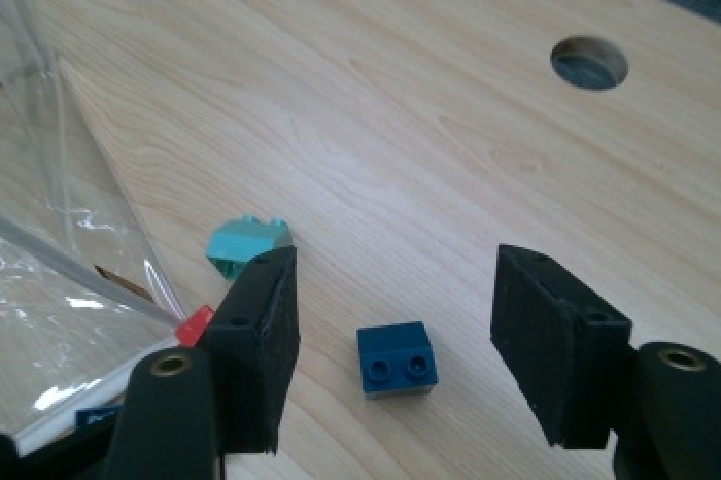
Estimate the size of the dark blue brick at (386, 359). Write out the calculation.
Actual span ~ 3.1 cm
Edges: (359, 363), (433, 354)
Span in pixels = sqrt((433 - 359)**2 + (363 - 354)**2) = 75 px
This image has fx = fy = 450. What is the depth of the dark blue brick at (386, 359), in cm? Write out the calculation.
Depth = focal length * actual span / span in pixels = 450 * 3.1 / 75 = 18.6 cm
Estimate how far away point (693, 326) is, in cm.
22.0
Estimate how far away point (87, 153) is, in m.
0.28
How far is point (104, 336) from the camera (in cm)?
22.8
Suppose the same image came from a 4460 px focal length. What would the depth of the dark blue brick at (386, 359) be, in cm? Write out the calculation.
Depth = focal length * actual span / span in pixels = 4460 * 3.1 / 75 = 184.3 cm
